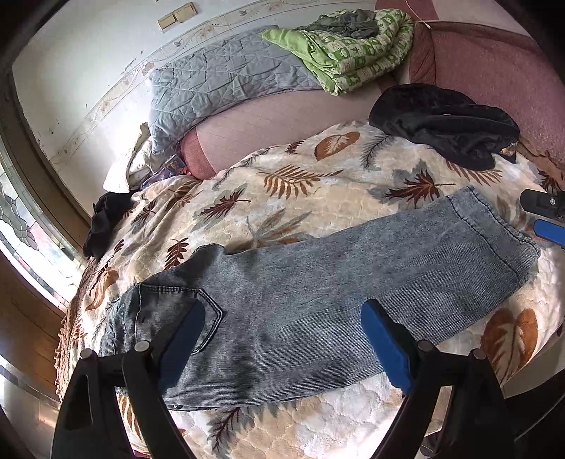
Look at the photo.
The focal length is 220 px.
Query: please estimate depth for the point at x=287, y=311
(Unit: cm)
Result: 23.3
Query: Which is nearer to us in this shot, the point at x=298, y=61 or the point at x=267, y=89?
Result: point at x=298, y=61
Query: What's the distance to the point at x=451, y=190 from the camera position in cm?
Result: 26.4
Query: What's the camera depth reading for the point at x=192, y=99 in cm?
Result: 52.9
